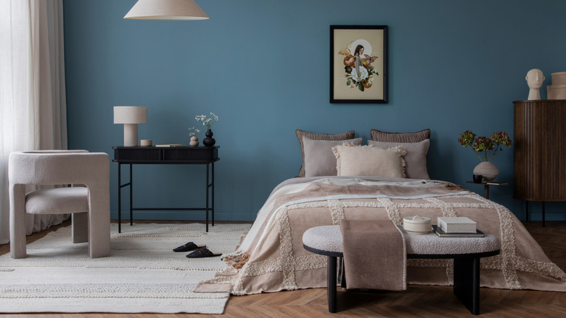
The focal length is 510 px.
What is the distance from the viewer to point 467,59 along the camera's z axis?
5477mm

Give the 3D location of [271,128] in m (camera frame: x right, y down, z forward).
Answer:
(-0.12, -0.34, 5.55)

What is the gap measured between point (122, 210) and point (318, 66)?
269 cm

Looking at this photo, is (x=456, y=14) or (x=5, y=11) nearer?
(x=5, y=11)

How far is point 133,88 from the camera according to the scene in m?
5.55

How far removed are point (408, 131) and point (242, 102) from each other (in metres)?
1.84

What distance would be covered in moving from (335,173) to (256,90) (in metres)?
1.33

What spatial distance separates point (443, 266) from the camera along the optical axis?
3.18 m

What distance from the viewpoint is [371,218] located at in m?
3.19

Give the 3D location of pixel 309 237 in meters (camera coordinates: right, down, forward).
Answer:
(0.15, 0.44, 2.80)

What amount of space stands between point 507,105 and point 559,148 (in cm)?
71

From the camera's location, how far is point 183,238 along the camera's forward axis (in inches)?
180

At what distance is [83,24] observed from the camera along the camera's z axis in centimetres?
551

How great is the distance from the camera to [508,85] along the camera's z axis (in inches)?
216

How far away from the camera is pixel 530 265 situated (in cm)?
314

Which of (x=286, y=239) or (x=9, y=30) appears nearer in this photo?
(x=286, y=239)

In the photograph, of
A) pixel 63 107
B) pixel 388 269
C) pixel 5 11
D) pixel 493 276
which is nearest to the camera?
pixel 388 269

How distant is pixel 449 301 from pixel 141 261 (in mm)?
2191

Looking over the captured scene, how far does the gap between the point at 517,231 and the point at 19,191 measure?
3.50 m

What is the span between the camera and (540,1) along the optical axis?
5.43 m

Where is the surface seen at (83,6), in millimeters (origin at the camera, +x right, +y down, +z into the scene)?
(-2165, -1660, 5496)

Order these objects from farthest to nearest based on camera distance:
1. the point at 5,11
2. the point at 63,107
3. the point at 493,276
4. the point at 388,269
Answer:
the point at 63,107, the point at 5,11, the point at 493,276, the point at 388,269
